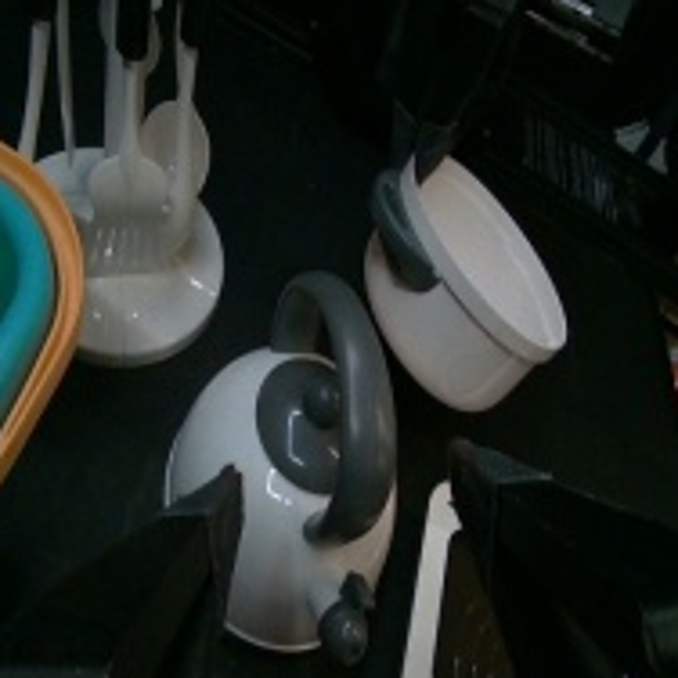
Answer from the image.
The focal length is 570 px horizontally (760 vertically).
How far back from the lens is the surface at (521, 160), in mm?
558 millimetres
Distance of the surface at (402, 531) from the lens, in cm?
32.8 centimetres
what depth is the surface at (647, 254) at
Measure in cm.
55.2 centimetres
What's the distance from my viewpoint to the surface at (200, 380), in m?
0.334 metres
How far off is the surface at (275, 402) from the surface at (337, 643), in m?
0.083 metres
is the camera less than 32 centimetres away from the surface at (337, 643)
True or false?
true
